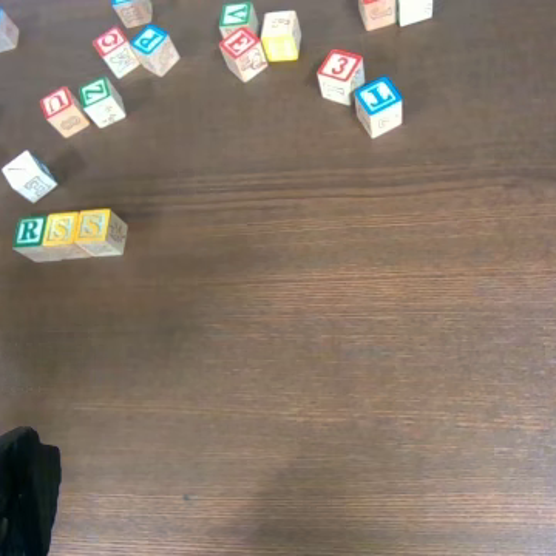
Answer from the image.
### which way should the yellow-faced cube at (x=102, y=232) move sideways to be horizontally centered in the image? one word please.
right

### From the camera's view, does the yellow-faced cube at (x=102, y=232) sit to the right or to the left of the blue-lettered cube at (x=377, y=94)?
left

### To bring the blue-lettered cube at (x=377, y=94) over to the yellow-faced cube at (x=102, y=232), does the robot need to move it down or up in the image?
down

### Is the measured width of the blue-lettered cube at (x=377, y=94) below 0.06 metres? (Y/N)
Y.

